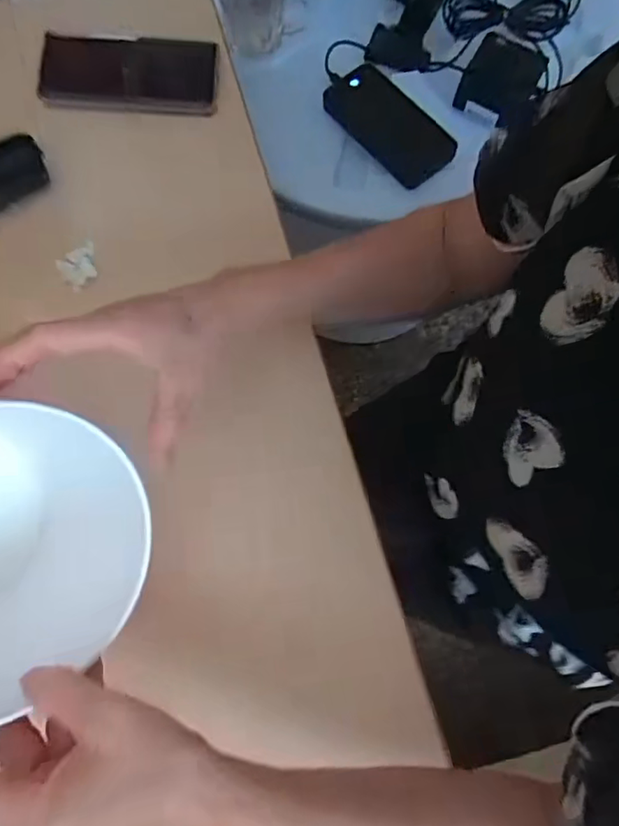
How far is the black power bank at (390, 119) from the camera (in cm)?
62.4
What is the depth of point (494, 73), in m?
0.598
